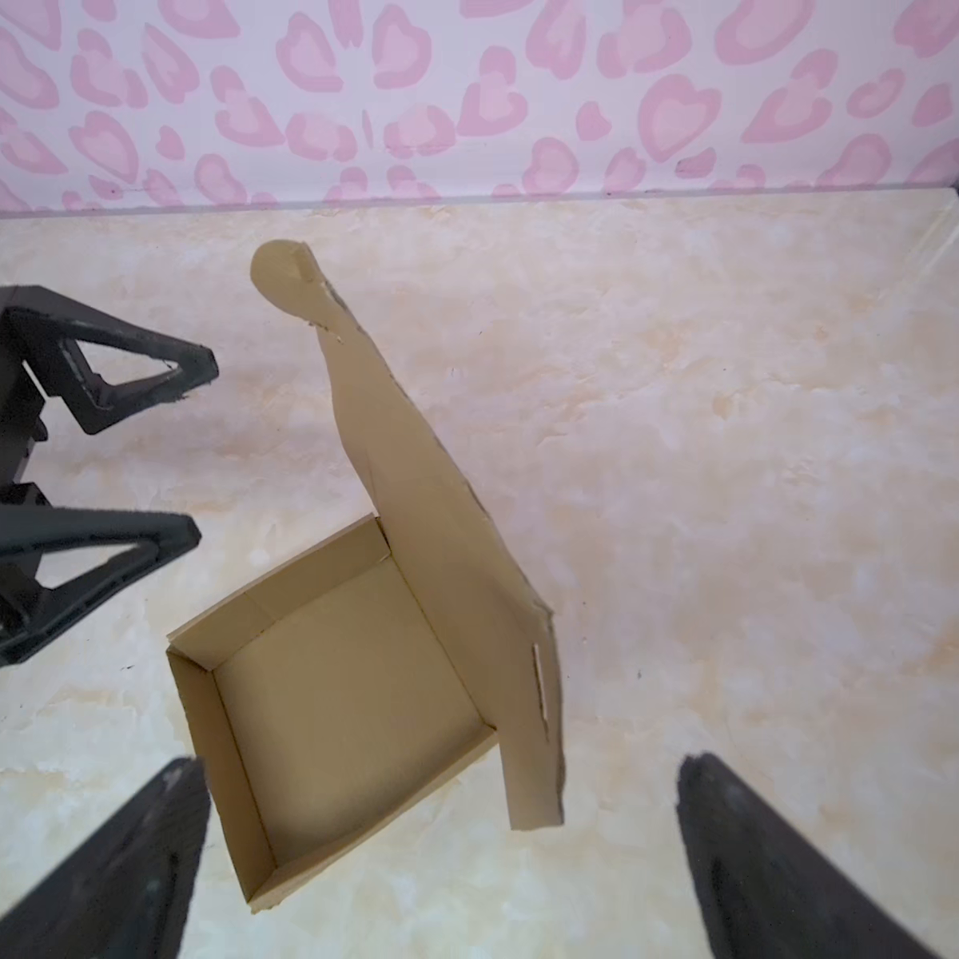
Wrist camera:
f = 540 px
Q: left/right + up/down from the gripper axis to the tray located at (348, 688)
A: left 6 cm, then down 20 cm
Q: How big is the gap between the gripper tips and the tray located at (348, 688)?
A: roughly 29 cm
